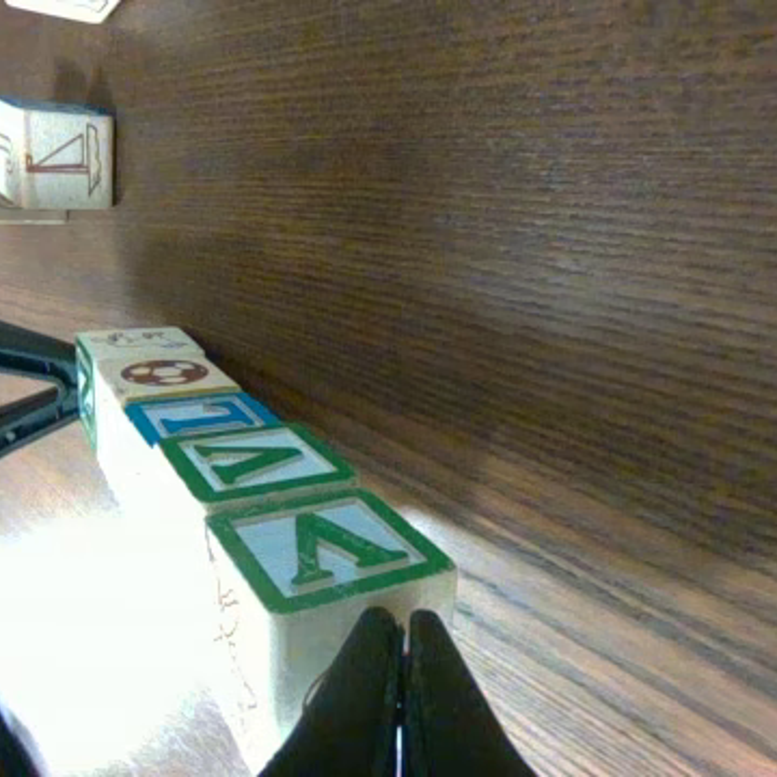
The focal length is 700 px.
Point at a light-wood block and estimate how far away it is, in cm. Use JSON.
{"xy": [52, 137], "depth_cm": 21.9}
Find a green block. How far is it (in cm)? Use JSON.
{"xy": [322, 549], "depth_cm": 10.7}
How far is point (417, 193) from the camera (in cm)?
13.8
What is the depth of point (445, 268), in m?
0.135
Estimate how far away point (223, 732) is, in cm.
24.0
